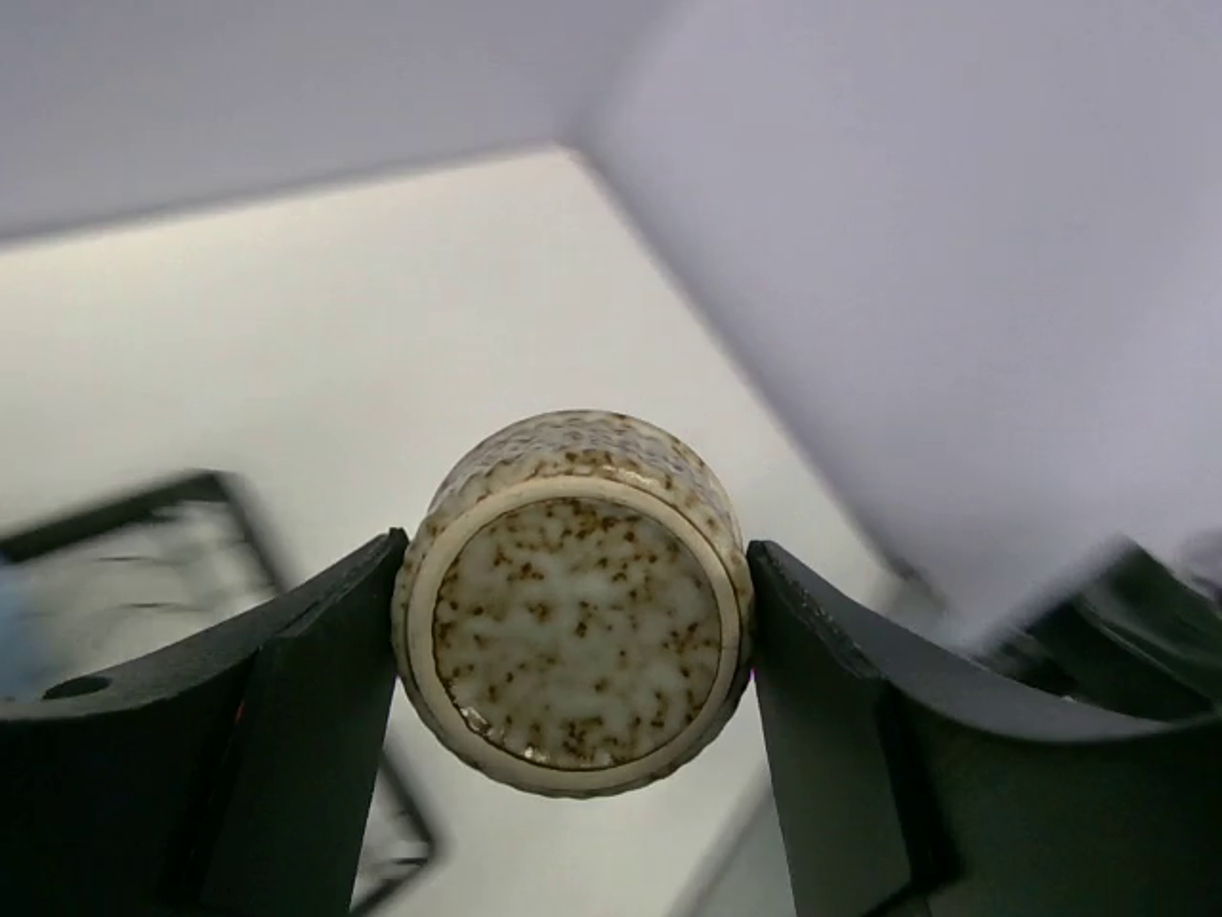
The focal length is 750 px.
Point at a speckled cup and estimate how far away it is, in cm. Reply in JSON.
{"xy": [569, 610], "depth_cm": 13.0}
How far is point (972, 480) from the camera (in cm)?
88.7
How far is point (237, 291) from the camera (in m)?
0.61
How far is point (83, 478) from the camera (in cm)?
49.2
